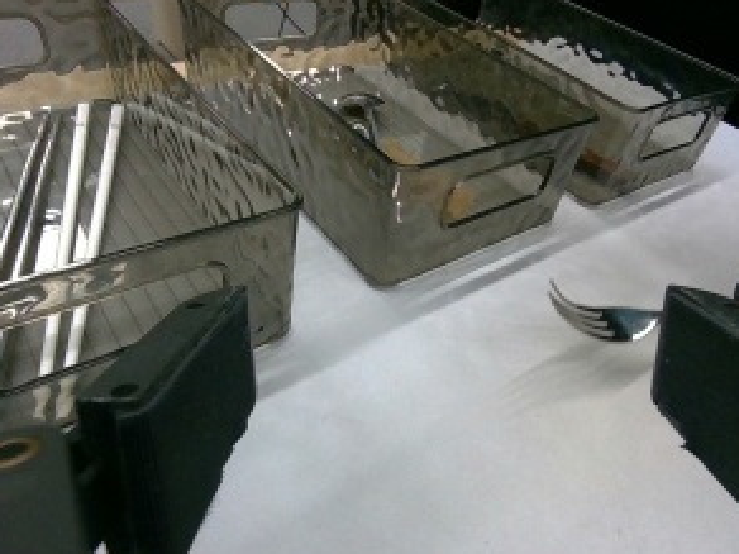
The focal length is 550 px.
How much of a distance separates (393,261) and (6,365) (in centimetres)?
17.2

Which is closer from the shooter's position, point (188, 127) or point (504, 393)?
point (504, 393)

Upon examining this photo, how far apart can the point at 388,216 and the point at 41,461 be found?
0.690 ft

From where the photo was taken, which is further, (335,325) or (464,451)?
(335,325)

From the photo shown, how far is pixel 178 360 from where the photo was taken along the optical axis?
0.075m

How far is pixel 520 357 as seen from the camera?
27.0 centimetres

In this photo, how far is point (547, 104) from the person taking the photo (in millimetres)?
338

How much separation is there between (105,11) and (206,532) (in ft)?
1.043

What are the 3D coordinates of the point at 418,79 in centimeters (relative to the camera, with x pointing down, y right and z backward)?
(-15.8, 4.0, -43.6)

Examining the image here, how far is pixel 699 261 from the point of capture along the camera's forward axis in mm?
349

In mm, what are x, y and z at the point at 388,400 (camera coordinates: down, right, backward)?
(55, 9, -244)

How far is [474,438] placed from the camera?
9.19 inches

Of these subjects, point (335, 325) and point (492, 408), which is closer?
point (492, 408)

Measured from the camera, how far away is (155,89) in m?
0.321

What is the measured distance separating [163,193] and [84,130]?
8.6cm

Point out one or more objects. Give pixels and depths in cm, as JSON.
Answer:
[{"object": "fork", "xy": [603, 317], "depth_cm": 28.6}]

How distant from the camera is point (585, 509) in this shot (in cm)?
21.4

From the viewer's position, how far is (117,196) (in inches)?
12.83
